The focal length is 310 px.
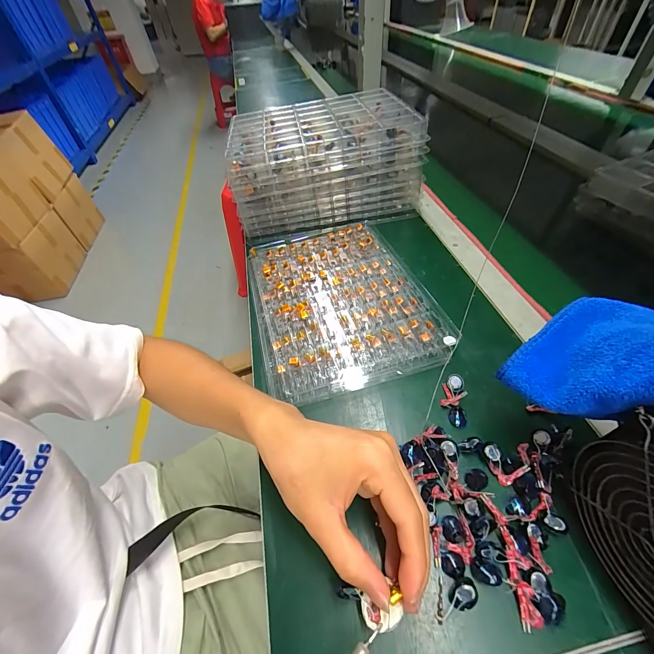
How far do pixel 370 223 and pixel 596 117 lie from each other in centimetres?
89.2

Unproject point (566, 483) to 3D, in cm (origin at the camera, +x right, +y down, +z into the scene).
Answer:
(19.0, 12.4, 24.7)

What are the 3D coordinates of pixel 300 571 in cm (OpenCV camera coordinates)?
(-2.0, 18.4, 23.4)

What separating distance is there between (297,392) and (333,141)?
364 millimetres

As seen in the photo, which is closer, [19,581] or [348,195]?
[19,581]

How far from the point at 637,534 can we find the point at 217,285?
187.2 cm

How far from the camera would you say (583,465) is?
219 millimetres

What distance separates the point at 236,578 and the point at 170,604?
78 mm

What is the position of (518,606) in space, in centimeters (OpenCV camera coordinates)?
(12.6, 18.4, 20.4)

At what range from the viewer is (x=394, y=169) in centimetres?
47.4

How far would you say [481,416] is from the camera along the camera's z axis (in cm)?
29.5

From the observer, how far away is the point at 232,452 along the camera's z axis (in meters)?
0.484

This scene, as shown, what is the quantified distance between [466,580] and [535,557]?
52 mm

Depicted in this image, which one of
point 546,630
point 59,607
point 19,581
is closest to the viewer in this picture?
point 546,630

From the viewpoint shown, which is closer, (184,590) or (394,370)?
(394,370)

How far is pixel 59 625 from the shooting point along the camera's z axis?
26.2cm

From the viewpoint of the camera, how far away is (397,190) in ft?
1.619

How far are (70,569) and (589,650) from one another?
0.397 metres

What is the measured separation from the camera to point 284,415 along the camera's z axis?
243 mm

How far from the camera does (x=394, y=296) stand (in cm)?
38.5

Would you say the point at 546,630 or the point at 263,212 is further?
the point at 263,212

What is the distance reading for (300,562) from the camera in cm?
23.6

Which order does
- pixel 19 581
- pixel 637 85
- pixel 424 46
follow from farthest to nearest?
pixel 424 46, pixel 637 85, pixel 19 581
